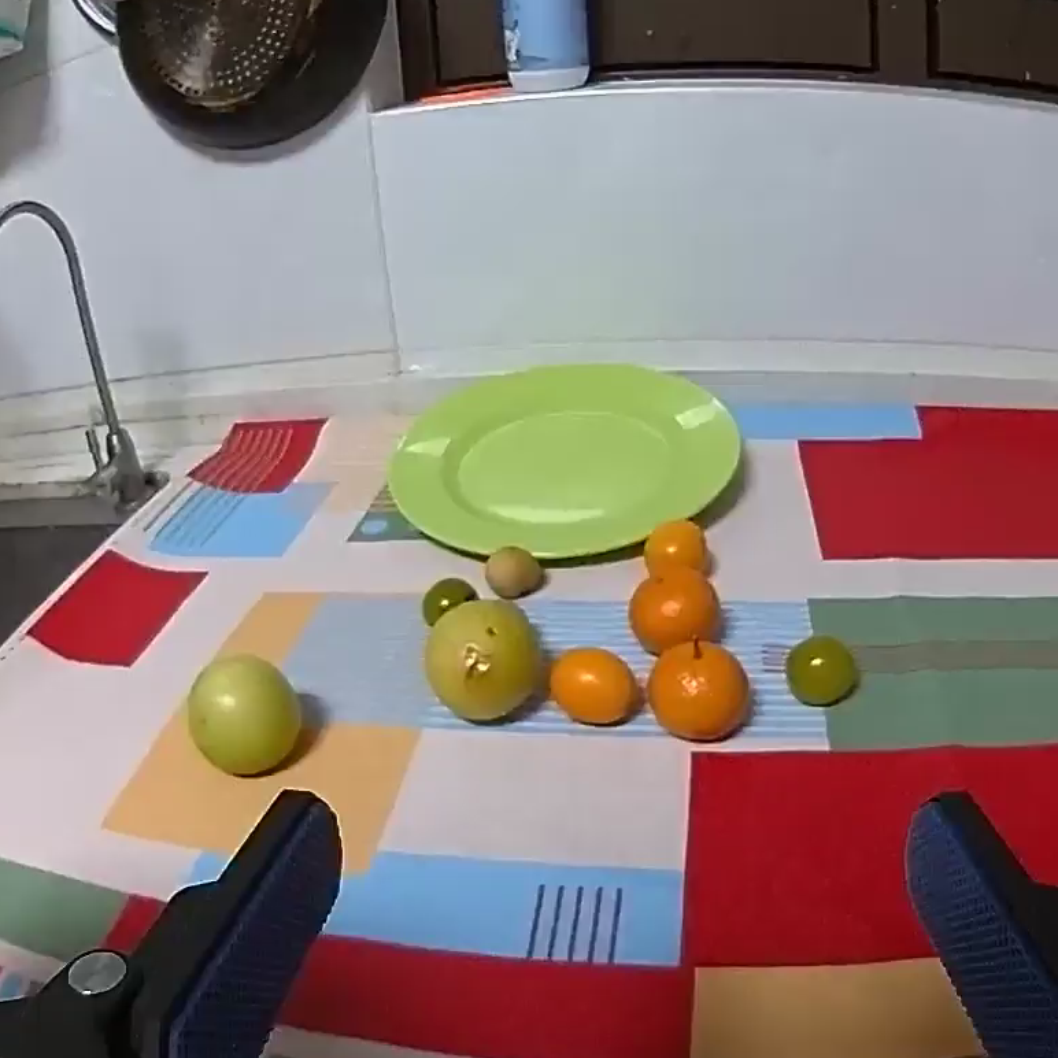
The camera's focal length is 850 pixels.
- gripper aperture needed for the larger yellow-green fruit located at x=477, y=661? Round it.
- 5 cm.
- Checking: how far is the green plate from my camera right now? Round it.
- 55 cm.
- For the log: distance between the larger yellow-green fruit located at x=477, y=661 and the green apple located at x=241, y=710? Round it.
- 10 cm.
